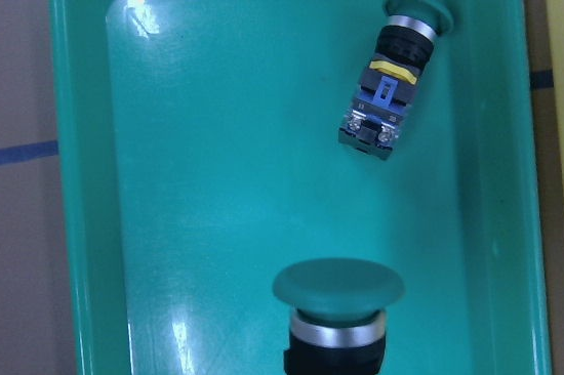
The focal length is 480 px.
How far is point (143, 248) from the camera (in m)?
0.281
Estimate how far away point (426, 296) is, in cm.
26.7
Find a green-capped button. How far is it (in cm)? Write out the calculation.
Position in the image: (334, 291)
Edge pixels: (273, 292), (403, 292)
Apparent size = 403 - 273 = 130 px
Real size ≈ 4.0 cm
Distance = focal length × real size / apparent size = 480 × 4.0 / 130 = 14.8 cm
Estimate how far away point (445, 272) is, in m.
0.266
